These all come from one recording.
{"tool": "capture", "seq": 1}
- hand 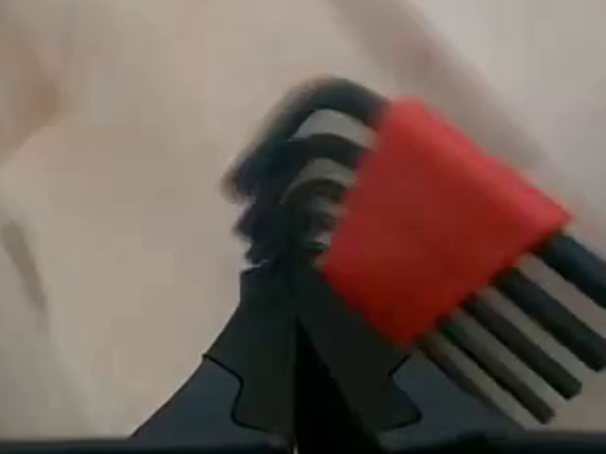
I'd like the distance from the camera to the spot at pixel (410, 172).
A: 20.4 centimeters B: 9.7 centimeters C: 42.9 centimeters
B
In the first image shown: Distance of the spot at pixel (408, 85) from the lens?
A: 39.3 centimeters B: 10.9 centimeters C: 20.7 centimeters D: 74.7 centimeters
B
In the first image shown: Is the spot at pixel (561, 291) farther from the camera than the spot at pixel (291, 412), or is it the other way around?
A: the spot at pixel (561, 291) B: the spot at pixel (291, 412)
A
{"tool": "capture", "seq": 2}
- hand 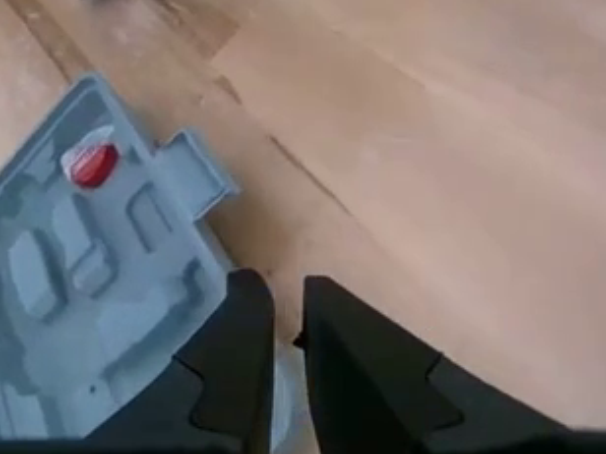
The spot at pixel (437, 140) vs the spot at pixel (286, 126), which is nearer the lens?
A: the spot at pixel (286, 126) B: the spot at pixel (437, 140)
B
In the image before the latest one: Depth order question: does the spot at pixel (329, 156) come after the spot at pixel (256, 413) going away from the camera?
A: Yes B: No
A
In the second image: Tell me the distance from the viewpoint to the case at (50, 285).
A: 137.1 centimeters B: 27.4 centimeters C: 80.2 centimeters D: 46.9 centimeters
B
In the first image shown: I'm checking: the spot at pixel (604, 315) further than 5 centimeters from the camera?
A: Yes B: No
A
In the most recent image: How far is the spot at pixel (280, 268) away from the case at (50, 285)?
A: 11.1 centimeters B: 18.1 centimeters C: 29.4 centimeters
A
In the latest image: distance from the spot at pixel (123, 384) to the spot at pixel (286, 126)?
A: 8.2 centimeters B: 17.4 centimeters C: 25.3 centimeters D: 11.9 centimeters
D
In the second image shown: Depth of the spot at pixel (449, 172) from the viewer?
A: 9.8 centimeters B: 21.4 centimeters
B
